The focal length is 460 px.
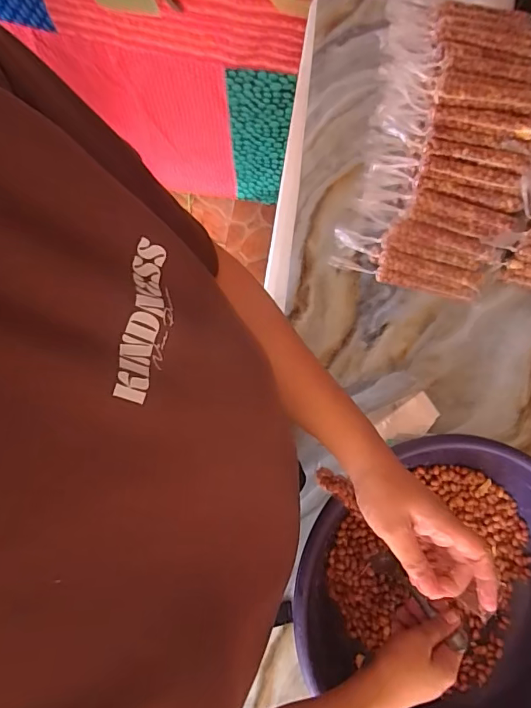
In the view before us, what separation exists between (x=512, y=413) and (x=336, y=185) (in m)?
0.40

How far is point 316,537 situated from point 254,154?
0.97 meters

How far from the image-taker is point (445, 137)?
565 millimetres

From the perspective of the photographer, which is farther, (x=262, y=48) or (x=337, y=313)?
(x=262, y=48)

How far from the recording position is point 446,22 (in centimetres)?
61.5

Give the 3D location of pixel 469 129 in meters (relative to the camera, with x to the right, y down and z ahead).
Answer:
(0.258, -0.278, 0.557)

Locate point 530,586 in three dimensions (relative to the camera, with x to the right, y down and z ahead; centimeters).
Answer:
(32.7, 28.4, 52.1)

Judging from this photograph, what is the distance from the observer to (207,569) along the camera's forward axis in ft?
0.69

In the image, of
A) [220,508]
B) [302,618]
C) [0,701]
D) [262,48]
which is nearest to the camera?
[0,701]

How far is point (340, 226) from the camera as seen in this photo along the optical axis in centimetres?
63.3

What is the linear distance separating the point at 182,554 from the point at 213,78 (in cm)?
103.6

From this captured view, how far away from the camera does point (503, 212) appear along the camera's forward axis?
568 mm

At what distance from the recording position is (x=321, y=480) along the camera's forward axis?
48.9 centimetres

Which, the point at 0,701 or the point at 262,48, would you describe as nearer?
the point at 0,701

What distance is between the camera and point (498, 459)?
0.48 meters

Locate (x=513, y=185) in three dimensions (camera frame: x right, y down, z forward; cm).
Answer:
(31.5, -21.0, 55.6)

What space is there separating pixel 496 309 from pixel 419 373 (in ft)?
0.48

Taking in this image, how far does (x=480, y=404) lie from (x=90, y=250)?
21.34 inches

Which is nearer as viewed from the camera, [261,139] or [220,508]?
[220,508]

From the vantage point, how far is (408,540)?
0.34m

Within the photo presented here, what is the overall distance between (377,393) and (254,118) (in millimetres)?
773

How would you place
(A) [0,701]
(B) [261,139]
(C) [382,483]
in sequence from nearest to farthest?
(A) [0,701]
(C) [382,483]
(B) [261,139]

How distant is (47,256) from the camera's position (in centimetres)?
17.2
